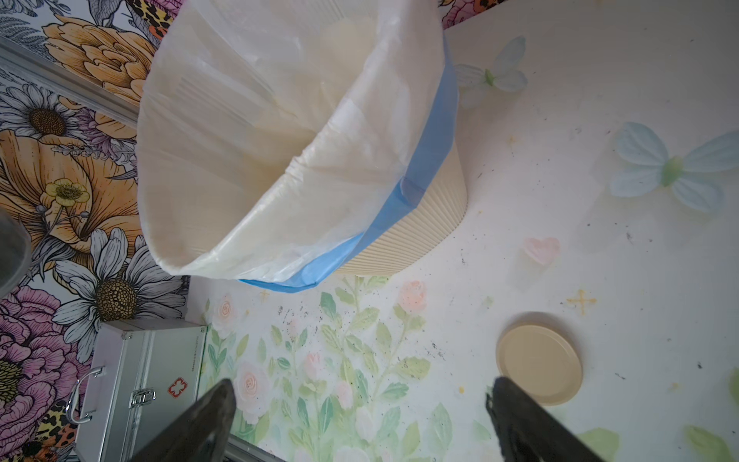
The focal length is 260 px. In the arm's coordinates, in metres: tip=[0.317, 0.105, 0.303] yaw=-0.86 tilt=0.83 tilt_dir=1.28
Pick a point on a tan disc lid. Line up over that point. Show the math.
Tan disc lid: pixel (537, 358)
Where the gripper would land: (477, 326)
Error right in the image ≈ 0.062 m
Error up in the image ≈ -0.029 m
Image right, in the arm's axes = (cos(yaw), sin(yaw)) = (cos(-0.86), sin(-0.86)) = (0.652, -0.758)
Image up, in the arm's axes = (-sin(yaw), cos(yaw)) = (0.758, 0.652)
Move = error right · image right + error up · image up = 0.062 · (0.652, -0.758) + (-0.029) · (0.758, 0.652) = (0.018, -0.066) m
Target = tip + move = (0.317, 0.105) + (0.018, -0.066) = (0.335, 0.039) m
Length of the move = √(0.018² + (-0.066)²) = 0.068 m
Lined up before the move (within 0.02 m)? 0.068 ≥ 0.02, so no
